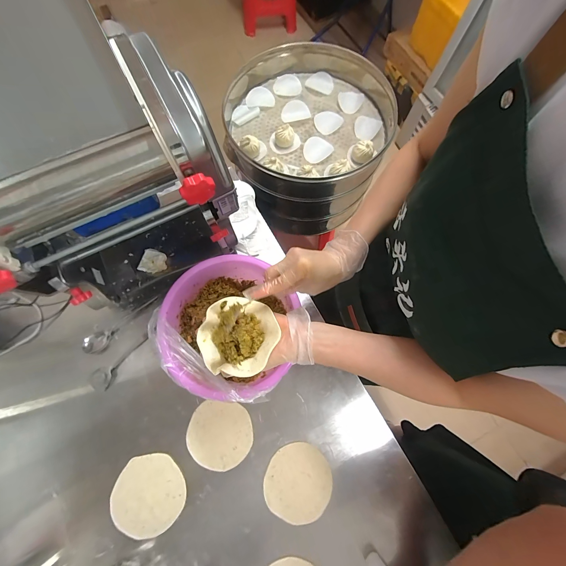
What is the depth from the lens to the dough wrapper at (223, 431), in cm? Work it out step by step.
Opposite edges: (218, 401), (218, 472)
Real size across the line of sight ≈ 14.6 cm
Size in the image = 472 − 401 = 71 px
Focal length ≈ 270 px
Depth = focal length × real size ÷ size in the image = 270 × 14.6 ÷ 71 = 55.5 cm
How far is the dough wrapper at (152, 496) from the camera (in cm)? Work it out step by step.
Opposite edges: (148, 454), (148, 539)
Real size across the line of sight ≈ 16.4 cm
Size in the image = 539 − 454 = 85 px
Depth = focal length × real size ÷ size in the image = 270 × 16.4 ÷ 85 = 52.1 cm
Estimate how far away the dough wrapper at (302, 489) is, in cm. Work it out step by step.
Opposite edges: (298, 441), (298, 525)
Real size across the line of sight ≈ 16.4 cm
Size in the image = 525 − 441 = 84 px
Depth = focal length × real size ÷ size in the image = 270 × 16.4 ÷ 84 = 52.7 cm
